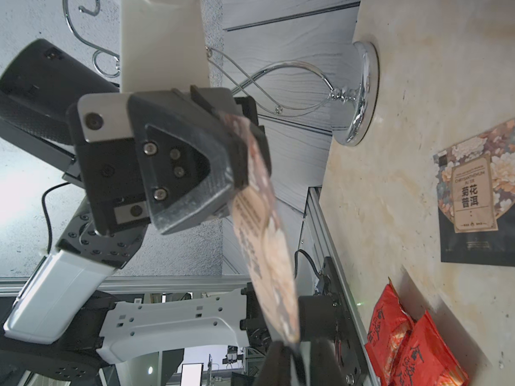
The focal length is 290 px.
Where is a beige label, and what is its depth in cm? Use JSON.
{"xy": [473, 196], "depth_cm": 21.6}
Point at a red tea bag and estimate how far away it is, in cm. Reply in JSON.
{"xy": [430, 380], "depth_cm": 22.3}
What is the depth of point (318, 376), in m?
0.070
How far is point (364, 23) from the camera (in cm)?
42.7
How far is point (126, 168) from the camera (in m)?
0.144
